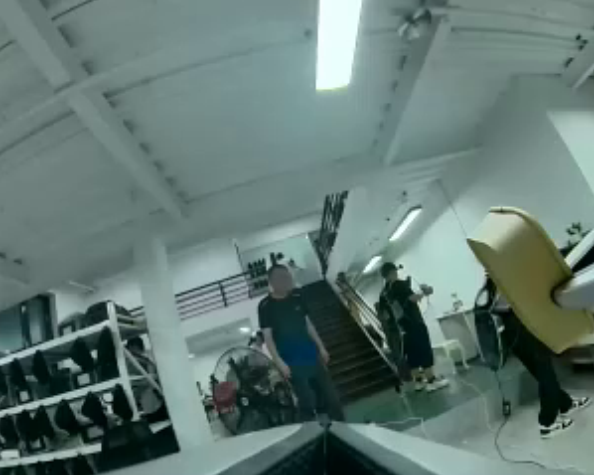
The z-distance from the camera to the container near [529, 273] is 244 millimeters.
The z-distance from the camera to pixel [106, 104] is 1569 millimeters.
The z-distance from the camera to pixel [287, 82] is 1908 millimeters.
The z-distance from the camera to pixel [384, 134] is 2606 millimeters.
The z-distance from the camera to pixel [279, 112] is 2144 millimeters.
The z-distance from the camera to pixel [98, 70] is 1392 millimeters.
